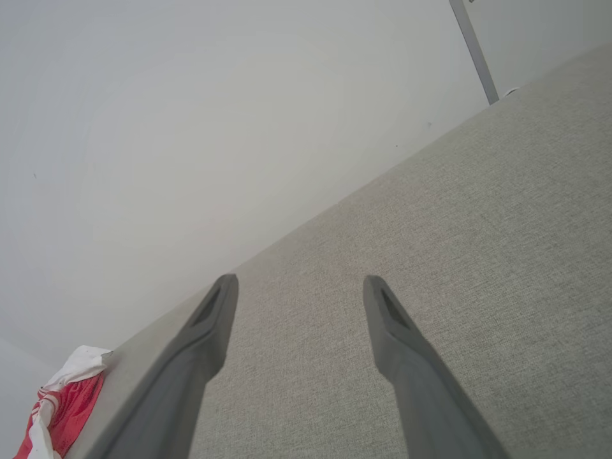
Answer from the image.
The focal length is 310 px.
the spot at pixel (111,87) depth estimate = 51.0 cm
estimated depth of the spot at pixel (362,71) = 51.9 cm
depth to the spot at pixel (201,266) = 69.8 cm
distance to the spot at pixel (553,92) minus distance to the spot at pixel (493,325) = 13.8 cm
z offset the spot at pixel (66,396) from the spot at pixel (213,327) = 38.4 cm
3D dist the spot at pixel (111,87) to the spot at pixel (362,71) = 41.4 cm
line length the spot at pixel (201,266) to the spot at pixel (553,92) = 65.2 cm
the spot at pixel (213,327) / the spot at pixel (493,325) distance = 17.5 cm
